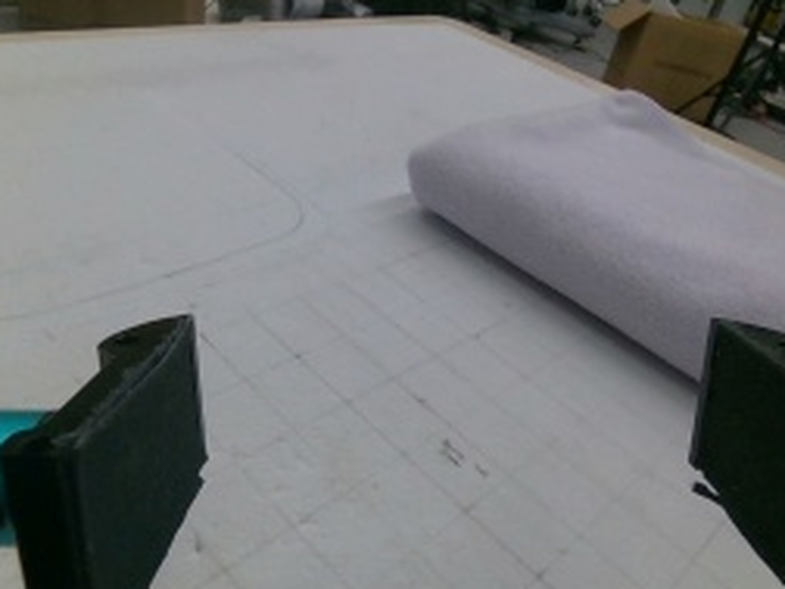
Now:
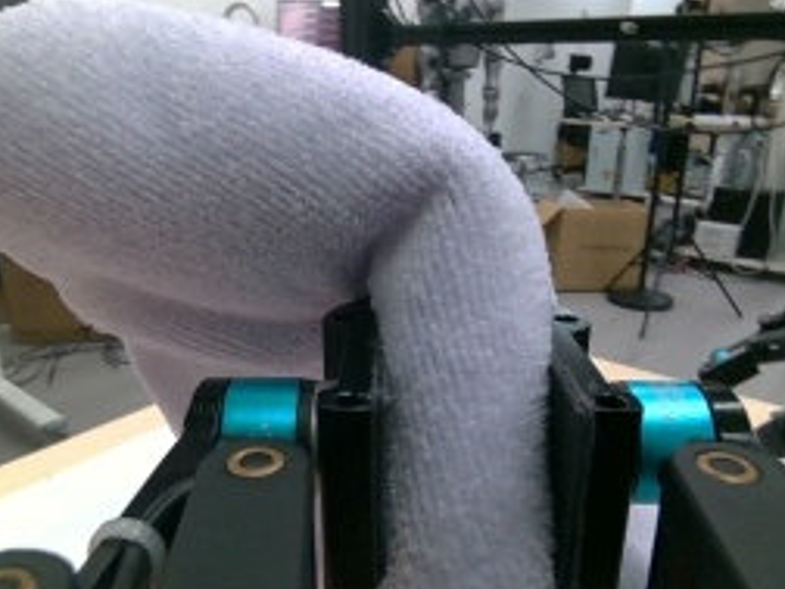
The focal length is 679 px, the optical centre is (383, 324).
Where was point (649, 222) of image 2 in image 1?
[739, 56]
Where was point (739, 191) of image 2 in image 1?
out of view
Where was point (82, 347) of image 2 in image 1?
hidden
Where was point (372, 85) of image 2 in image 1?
moved
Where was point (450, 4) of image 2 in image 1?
out of view
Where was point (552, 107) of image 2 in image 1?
out of view
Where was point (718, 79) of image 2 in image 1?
out of view
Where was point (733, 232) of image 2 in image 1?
out of view
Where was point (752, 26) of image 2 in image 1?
out of view
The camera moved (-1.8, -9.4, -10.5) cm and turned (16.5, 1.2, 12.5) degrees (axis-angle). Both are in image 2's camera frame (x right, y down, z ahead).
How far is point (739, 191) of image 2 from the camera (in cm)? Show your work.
In image 1: out of view, so can't triangulate
Estimated depth ≈ 319.1 cm
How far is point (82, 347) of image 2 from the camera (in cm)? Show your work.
In image 1: hidden, so can't triangulate
Estimated depth ≈ 231.6 cm
